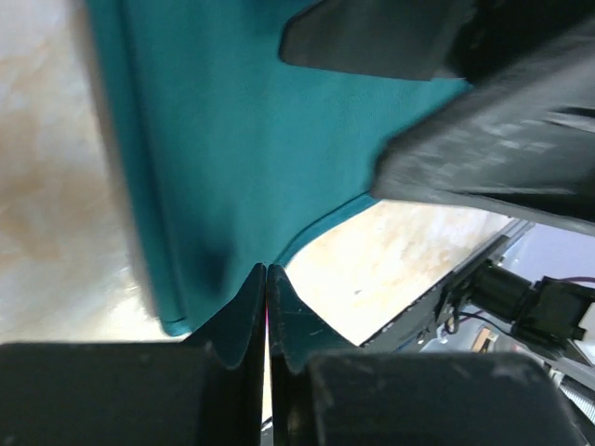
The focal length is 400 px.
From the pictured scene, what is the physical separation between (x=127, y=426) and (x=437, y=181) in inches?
2.90

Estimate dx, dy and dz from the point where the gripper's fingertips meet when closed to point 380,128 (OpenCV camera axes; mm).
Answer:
(53, -67, 58)

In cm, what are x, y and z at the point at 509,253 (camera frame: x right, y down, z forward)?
(35.4, 5.1, 69.6)

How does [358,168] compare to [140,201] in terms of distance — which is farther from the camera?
[358,168]

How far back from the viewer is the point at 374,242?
28.3cm

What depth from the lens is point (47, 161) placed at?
100 millimetres

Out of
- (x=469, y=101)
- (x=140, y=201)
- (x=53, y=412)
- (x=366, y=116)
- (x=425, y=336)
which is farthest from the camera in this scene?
(x=425, y=336)

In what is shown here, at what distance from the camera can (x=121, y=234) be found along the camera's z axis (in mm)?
128

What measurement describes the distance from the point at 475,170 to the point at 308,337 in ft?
0.161

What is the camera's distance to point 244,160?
5.90 inches

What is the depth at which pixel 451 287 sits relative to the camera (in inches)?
19.23

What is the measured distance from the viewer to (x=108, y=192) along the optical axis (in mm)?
118

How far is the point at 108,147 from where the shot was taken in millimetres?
111

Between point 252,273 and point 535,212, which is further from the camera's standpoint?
point 252,273

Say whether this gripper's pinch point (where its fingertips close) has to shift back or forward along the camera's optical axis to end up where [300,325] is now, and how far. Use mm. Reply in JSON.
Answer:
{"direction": "back", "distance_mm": 60}

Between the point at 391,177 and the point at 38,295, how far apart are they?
0.352 feet

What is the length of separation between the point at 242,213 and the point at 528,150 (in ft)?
0.336

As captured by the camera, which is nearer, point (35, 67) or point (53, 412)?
point (53, 412)

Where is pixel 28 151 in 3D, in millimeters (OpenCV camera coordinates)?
(-68, -18, 96)

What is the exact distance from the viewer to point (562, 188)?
100mm

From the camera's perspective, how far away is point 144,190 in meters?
0.124

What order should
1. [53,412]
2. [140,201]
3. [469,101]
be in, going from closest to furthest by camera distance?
[53,412] → [469,101] → [140,201]

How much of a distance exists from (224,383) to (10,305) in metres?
0.103

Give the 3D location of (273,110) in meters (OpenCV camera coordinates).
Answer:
(-0.009, -0.042, 0.149)

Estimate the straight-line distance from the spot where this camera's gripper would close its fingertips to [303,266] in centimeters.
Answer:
7.8

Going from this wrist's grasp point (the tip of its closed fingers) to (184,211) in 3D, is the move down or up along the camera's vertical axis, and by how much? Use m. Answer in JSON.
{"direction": "up", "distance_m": 0.023}

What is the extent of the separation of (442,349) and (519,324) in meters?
0.116
